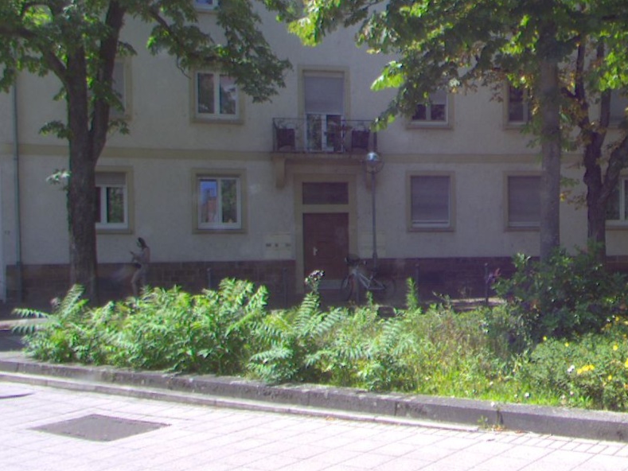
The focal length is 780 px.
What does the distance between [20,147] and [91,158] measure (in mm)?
4049

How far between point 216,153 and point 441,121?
263 inches

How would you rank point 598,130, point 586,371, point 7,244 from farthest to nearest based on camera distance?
point 7,244 → point 598,130 → point 586,371

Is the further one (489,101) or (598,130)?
(489,101)

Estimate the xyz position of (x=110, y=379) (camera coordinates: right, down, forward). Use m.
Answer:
(-2.20, 1.55, 9.29)

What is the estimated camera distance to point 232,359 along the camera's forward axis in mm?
8728

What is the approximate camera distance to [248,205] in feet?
77.8

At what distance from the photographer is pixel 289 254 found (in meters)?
23.8

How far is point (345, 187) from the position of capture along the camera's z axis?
24.2 m

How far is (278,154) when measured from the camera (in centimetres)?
2286

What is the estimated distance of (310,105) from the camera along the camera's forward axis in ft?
78.9

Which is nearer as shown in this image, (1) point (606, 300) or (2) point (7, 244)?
(1) point (606, 300)

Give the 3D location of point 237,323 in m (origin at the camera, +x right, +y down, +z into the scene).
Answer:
(-0.77, 0.89, 8.56)

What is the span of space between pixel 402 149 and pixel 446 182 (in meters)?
1.66

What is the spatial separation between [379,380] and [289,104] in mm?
17616

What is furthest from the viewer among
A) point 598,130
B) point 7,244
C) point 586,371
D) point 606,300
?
point 7,244

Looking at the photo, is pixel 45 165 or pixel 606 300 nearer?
pixel 606 300

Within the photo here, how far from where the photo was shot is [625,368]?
5493mm

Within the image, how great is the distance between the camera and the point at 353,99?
2392 cm

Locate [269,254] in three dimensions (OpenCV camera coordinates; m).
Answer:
(-1.22, 0.54, 23.72)

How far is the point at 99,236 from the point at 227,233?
3331mm

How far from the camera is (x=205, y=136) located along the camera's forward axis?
77.4 feet

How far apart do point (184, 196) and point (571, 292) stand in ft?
56.7
